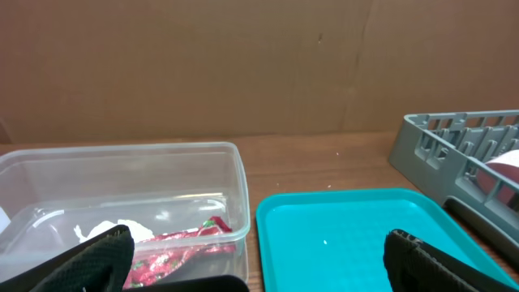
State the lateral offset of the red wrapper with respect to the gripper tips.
left: 0.122 meters
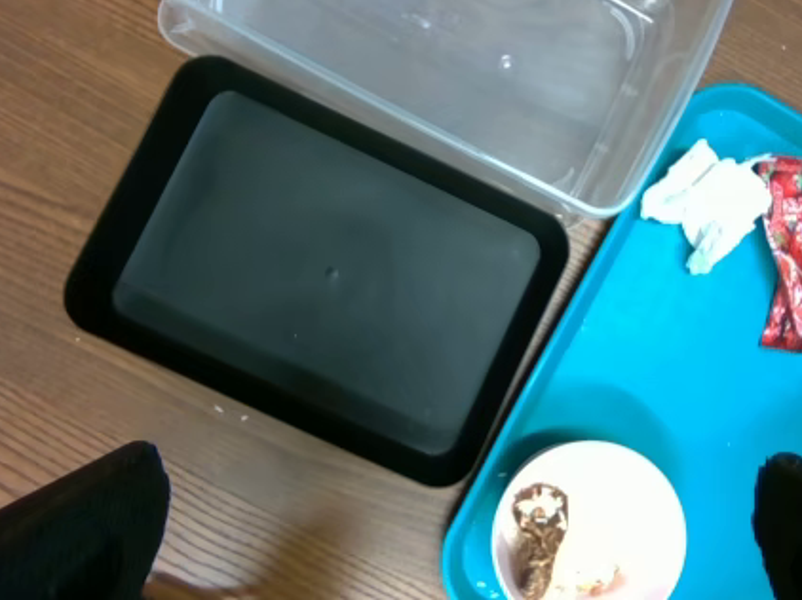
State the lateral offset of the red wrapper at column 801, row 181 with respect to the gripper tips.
right: 0.231 meters
